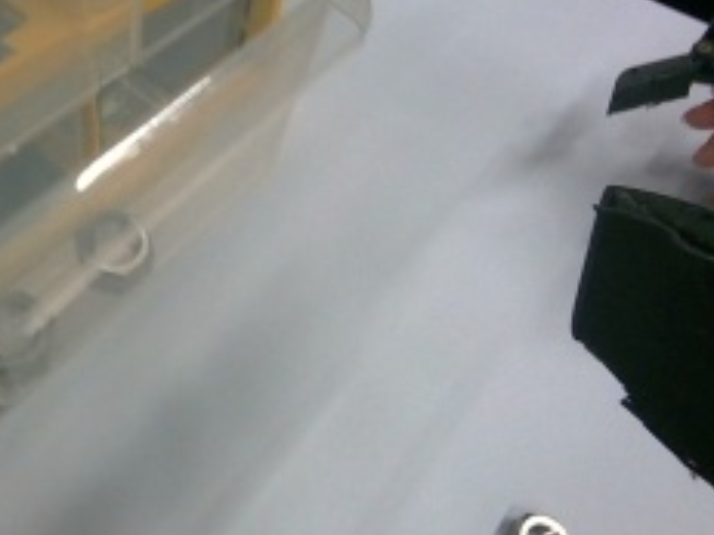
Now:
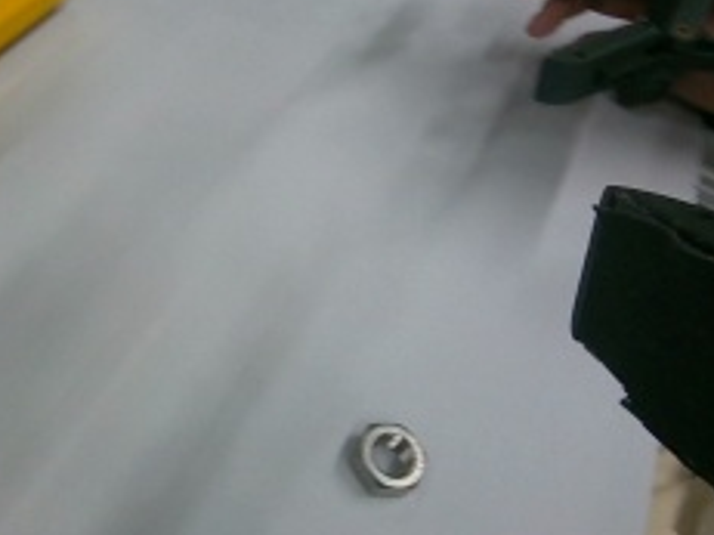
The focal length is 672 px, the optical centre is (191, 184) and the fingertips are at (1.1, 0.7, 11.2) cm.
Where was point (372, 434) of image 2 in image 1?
[527, 523]
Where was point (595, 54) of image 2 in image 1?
out of view
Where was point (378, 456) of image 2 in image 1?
out of view
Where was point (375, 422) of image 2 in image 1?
[530, 511]
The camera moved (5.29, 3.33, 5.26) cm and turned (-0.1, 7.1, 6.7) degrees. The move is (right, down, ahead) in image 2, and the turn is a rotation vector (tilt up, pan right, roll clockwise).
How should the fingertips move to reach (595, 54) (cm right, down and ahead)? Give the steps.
In image 1: out of view, so can't triangulate
Depth by eye ≈ 22.9 cm
Right of the camera ≈ 13.9 cm
Down from the camera ≈ -4.5 cm
Offset = (right, down, depth) - fingertips = (13.9, -4.5, 22.9) - (1.1, 0.7, 11.2) = (12.8, -5.2, 11.7) cm
Between the fingers? no
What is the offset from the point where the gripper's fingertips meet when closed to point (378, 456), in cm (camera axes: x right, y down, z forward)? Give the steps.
In image 1: out of view, so can't triangulate
Depth by eye ≈ 22.4 cm
Right of the camera = (x - centre x) × depth / focal length = (378 - 191) × 22.4 / 672 = 6.2 cm
Down from the camera = (y - centre y) × depth / focal length = (456 - 184) × 22.4 / 672 = 9.1 cm
Offset = (right, down, depth) - fingertips = (6.2, 9.1, 22.4) - (1.1, 0.7, 11.2) = (5.1, 8.4, 11.2) cm
Between the fingers? no
